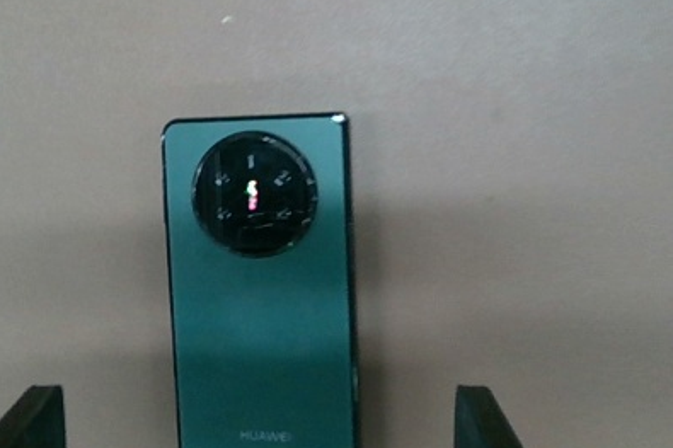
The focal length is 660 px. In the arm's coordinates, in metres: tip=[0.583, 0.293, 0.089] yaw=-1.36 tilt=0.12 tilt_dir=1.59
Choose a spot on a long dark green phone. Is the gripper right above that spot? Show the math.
Long dark green phone: pixel (261, 314)
Going straight down, the gripper lands at: (300, 303)
Offset right in the picture ~ -0.015 m
Offset up in the picture ~ -0.004 m
Picture right, in the arm's axes = (cos(yaw), sin(yaw)) = (cos(-1.36), sin(-1.36)) = (0.209, -0.978)
Picture up, in the arm's axes = (-sin(yaw), cos(yaw)) = (0.978, 0.209)
Move = offset right * picture right + offset up * picture up = -0.015 * (0.209, -0.978) + (-0.004) * (0.978, 0.209) = (-0.007, 0.014) m
New position = tip + move = (0.583, 0.293) + (-0.007, 0.014) = (0.576, 0.307) m
Length of the move = sqrt((-0.007)**2 + 0.014**2) = 0.016 m
Lined up (within 0.02 m)? 0.016 < 0.02, so yes
